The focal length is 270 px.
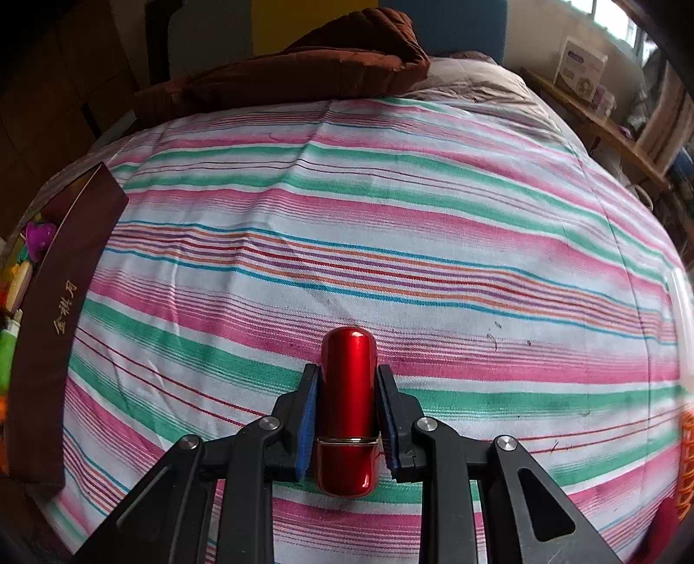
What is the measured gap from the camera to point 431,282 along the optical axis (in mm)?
159

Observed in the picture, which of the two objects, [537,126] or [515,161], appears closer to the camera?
[515,161]

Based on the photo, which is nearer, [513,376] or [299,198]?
[513,376]

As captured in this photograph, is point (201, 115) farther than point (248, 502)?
Yes

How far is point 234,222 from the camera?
18.7cm

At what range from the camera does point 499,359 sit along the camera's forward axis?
0.450 ft

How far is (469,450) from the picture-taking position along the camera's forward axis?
7.0cm

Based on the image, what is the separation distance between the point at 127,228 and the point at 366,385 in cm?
26.6

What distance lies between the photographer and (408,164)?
0.687ft

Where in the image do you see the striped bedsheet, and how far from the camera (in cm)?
(391, 243), 17.3 cm

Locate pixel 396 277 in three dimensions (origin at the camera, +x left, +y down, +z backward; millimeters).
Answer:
(-31, -18, -161)

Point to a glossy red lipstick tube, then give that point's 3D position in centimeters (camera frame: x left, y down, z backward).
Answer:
(347, 408), at (-0.1, 4.1, -10.3)

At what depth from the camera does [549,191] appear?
0.202 meters

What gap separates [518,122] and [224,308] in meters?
0.450

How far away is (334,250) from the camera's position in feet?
0.563

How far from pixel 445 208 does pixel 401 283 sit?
8.0cm

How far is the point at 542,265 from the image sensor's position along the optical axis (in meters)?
0.163

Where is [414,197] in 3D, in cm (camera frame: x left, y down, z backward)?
(-5.4, -8.5, -19.1)
